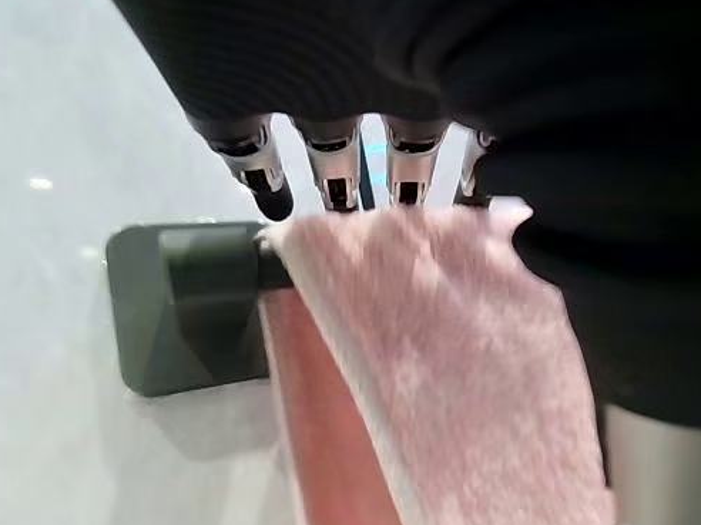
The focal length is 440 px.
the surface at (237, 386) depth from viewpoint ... 0.192 metres
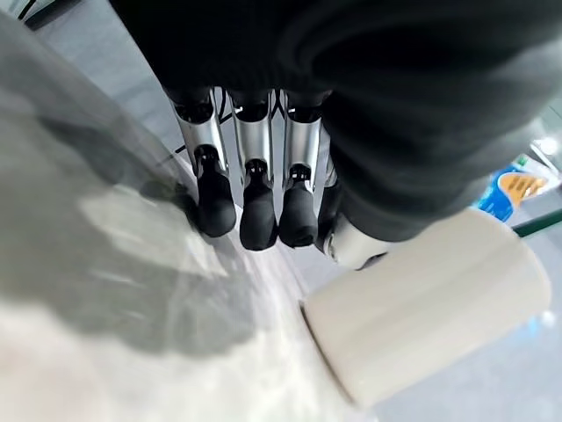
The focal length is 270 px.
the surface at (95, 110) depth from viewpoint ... 0.085 metres
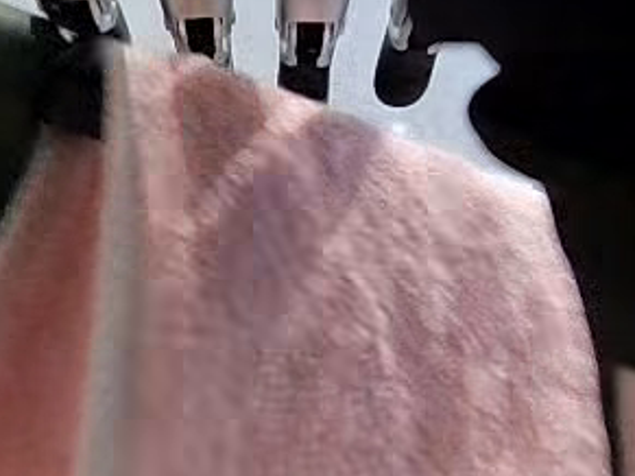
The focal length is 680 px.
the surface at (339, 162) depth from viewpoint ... 0.158 metres
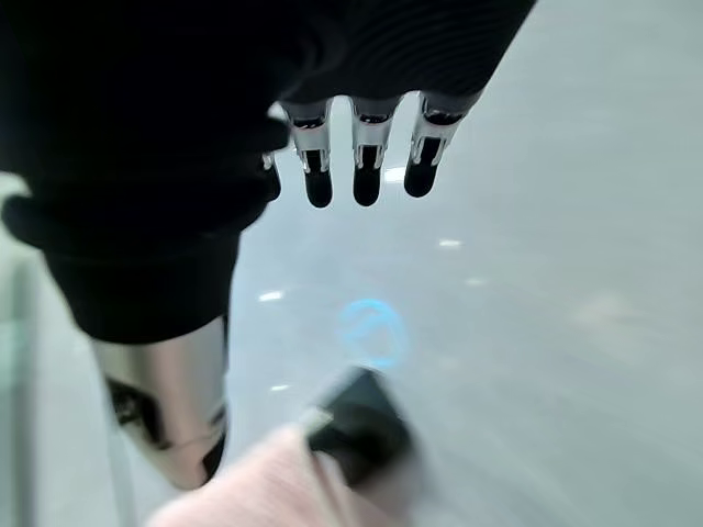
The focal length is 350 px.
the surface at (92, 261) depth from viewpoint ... 0.052 metres
